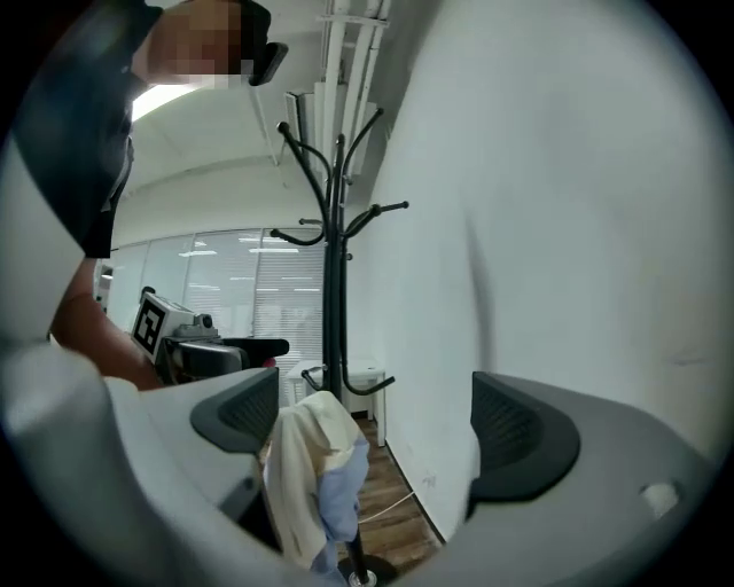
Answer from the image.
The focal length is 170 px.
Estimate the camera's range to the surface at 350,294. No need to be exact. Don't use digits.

two hundred three centimetres

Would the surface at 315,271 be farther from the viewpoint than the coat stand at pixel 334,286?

yes

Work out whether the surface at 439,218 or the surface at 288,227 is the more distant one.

the surface at 288,227

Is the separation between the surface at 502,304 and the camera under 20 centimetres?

no

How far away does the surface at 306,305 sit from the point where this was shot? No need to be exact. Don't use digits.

one hundred ninety-six centimetres

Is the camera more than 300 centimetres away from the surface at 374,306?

no

